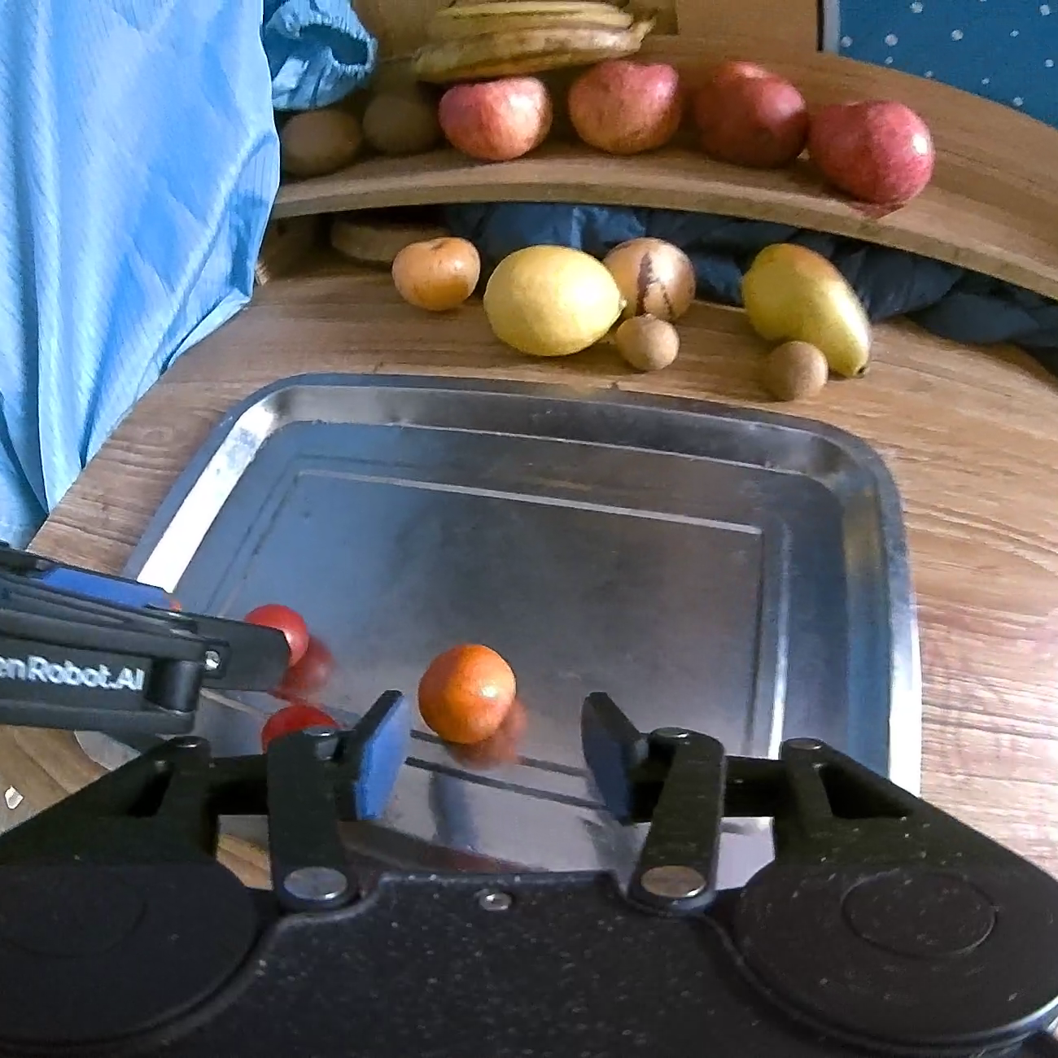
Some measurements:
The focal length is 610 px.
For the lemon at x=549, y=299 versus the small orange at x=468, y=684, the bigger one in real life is the lemon.
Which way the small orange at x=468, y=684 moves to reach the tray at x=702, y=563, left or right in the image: right.
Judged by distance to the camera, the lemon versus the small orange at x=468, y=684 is farther.
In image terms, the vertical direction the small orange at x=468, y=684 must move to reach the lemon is up.
